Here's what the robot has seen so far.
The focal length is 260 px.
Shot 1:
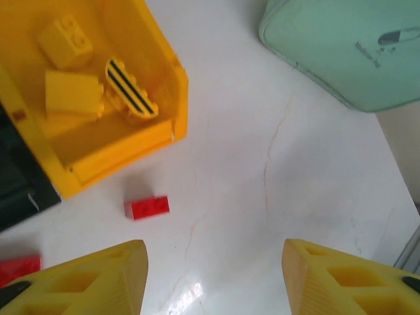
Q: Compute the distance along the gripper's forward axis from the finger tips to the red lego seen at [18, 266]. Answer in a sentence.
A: Depth-wise, along the approach, the red lego seen at [18, 266] lies in front of the fingers by 62 mm.
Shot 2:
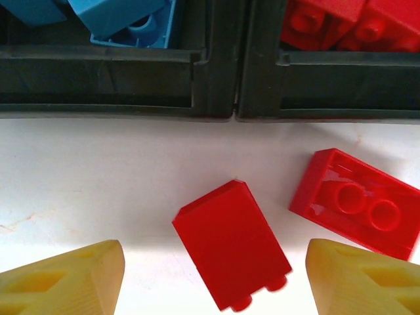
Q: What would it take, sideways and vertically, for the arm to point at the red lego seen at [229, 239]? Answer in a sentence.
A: In the plane at right angles to the fingers, the tool must move to align with the red lego seen at [229, 239] by 6 mm to the right and 3 mm up.
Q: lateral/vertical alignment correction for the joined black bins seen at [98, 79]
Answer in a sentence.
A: The gripper is lined up with the joined black bins seen at [98, 79] once it moves 41 mm to the left and 57 mm up.
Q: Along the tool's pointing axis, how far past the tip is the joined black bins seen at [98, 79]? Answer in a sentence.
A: The remaining forward travel before the fingers are even with the joined black bins seen at [98, 79] is 25 mm.
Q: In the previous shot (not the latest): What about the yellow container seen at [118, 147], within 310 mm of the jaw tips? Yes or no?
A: yes
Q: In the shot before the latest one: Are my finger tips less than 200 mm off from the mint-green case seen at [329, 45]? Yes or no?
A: no
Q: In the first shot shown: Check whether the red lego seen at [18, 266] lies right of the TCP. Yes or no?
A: no
